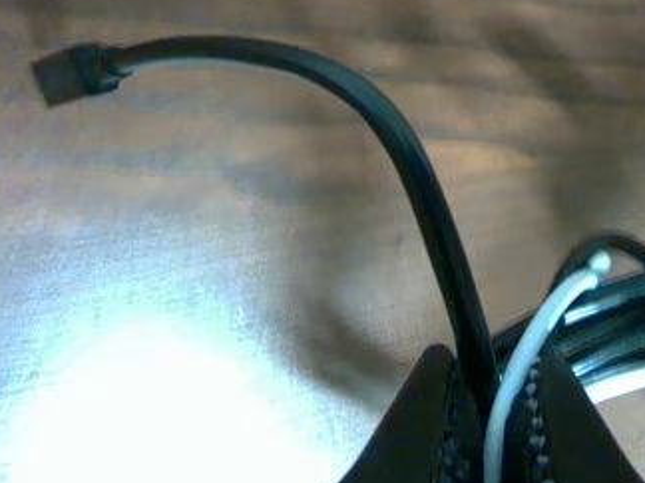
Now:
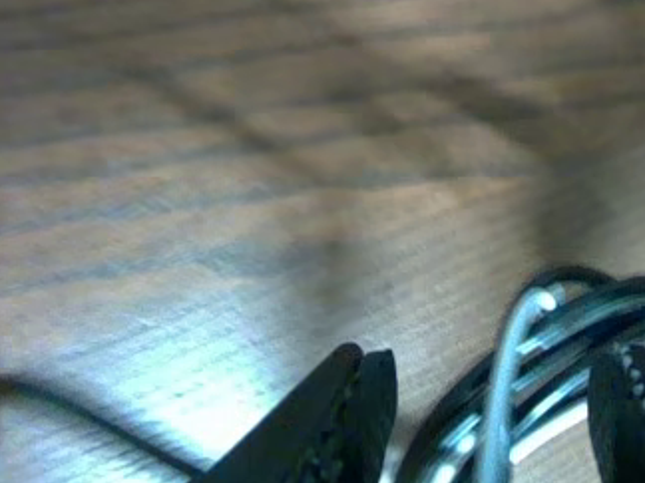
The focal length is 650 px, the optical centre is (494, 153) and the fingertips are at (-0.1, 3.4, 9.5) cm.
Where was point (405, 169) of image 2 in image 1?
[439, 125]
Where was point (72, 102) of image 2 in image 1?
out of view
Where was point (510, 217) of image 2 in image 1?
[527, 196]
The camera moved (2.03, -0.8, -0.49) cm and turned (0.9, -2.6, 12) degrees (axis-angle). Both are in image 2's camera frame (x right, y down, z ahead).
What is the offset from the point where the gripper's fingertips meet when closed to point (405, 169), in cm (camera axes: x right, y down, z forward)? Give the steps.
In image 1: (439, 125)
Lens distortion: small
Without the rotation = (439, 125) rotated by (-0.9, 2.6, -12) degrees = (465, 144)
Shift in x = 465 - 405 = 60 px
Pixels from centre = 465 - 494 = -29 px
Depth = (focal length · move right - pixels from centre · move ahead) / shift = (650 · 2.03 - (-29) · (-0.49)) / 60 = (1319.5 - 14.21) / 60 = 1305.29 / 60 = 21.8 cm
Right of the camera = (x - centre x) · depth / focal length = (405 - 494) · 21.8 / 650 = -3.0 cm
Down from the camera = (y - centre y) · depth / focal length = (169 - 153) · 21.8 / 650 = 0.5 cm
From the fingertips = (right, down, depth) - fingertips = (-3.0, 0.5, 21.8) - (-0.1, 3.4, 9.5) = (-2.9, -2.9, 12.3) cm
Would closing now pinch that exact spot? no
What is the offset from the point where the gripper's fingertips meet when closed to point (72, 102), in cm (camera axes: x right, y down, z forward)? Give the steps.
In image 1: out of view, so can't triangulate
Estimated depth ≈ 16.7 cm
Right of the camera ≈ -11.0 cm
Down from the camera ≈ -1.3 cm
From the fingertips = (right, down, depth) - fingertips = (-11.0, -1.3, 16.7) - (-0.1, 3.4, 9.5) = (-10.9, -4.7, 7.2) cm
Would closing now pinch that exact spot? no
